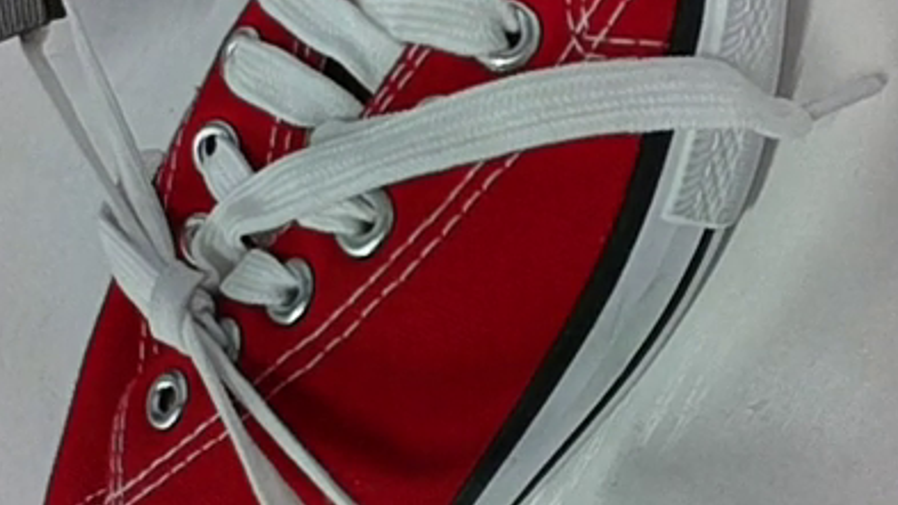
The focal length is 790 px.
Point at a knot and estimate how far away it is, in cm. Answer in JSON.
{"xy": [181, 298], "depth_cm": 10.8}
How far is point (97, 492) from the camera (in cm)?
11.3
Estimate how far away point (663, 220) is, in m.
0.10
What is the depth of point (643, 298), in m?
0.11
